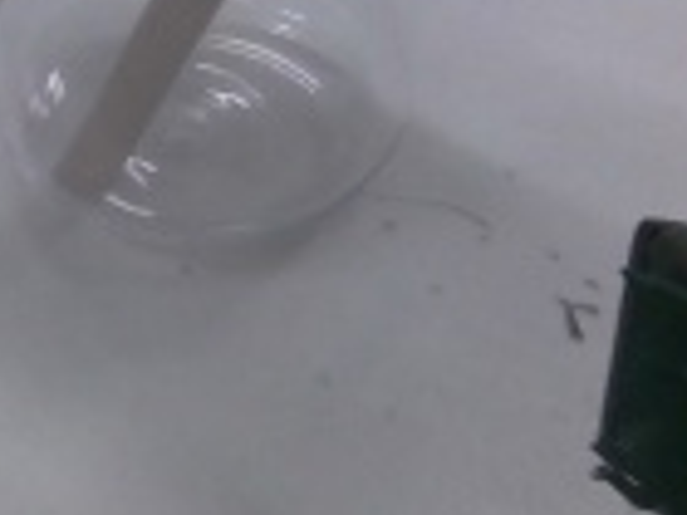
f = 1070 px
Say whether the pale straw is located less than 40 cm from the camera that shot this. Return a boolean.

True

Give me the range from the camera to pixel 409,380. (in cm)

That's 16.7 cm.

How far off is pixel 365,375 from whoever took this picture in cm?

About 16.6 cm.

